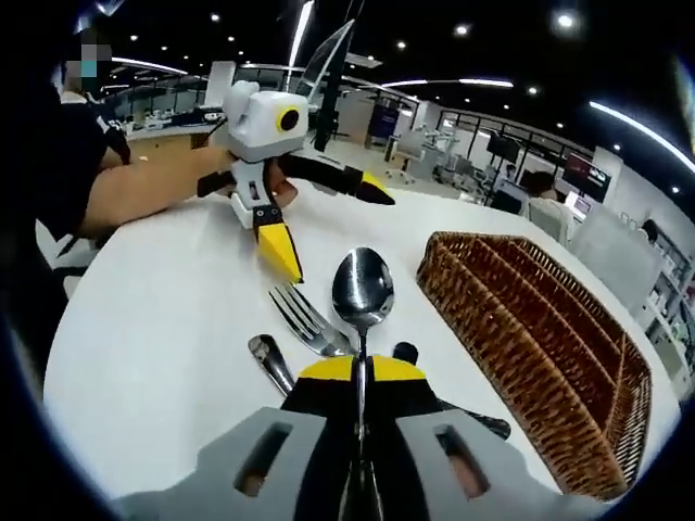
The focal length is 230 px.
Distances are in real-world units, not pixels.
| Euclidean distance the spot at <313, 160> to the spot at <265, 372> | 20.7 centimetres |
| Euclidean distance the spot at <411, 259> to the spot at <292, 254> | 15.6 centimetres |
| Euclidean distance the spot at <310, 407> to the spot at <405, 233> | 29.2 centimetres |
| depth at the spot at <310, 407> | 6.5 centimetres |
